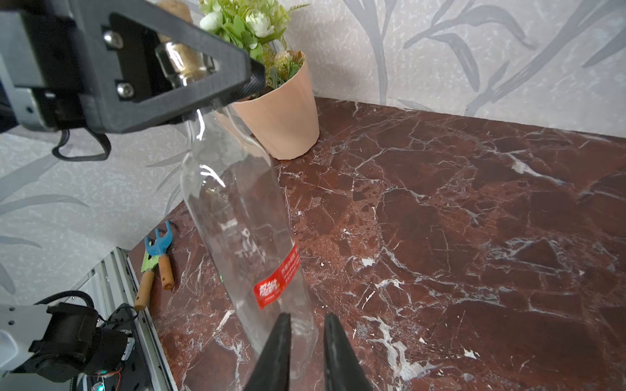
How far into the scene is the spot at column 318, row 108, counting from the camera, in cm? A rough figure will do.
Roughly 69 centimetres.
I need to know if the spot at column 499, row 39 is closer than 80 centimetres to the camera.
Yes.
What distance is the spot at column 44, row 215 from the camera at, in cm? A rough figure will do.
Roughly 51 centimetres.
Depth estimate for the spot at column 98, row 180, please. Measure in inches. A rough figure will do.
Roughly 22 inches.
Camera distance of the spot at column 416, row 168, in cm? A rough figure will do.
Roughly 44 centimetres.
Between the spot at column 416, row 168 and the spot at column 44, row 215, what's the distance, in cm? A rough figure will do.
Roughly 84 centimetres.
